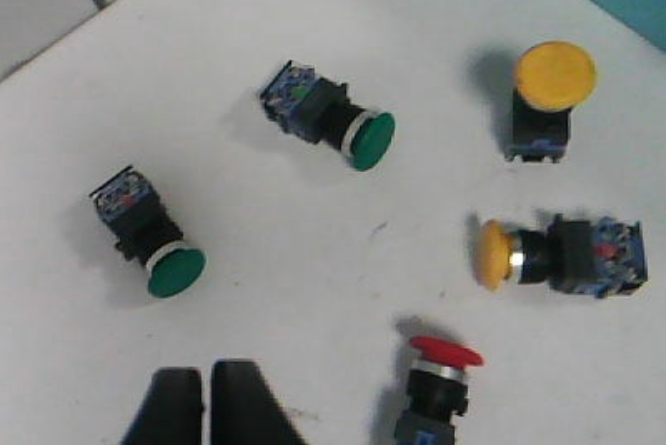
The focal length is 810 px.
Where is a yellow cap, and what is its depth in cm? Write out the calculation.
Position in the image: (555, 72)
Edge pixels: (556, 40), (556, 110)
Size in the image = 110 − 40 = 70 px
Physical size ≈ 3.8 cm
Depth = focal length × physical size / size in the image = 810 × 3.8 / 70 = 44.0 cm
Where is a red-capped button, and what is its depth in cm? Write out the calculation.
Position in the image: (437, 349)
Edge pixels: (409, 342), (481, 363)
Size in the image = √((481 − 409)² + (363 − 342)²) = 75 px
Physical size ≈ 3.7 cm
Depth = focal length × physical size / size in the image = 810 × 3.7 / 75 = 40.0 cm
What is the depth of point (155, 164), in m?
0.54
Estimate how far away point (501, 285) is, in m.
0.46
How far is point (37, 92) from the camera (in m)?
0.58
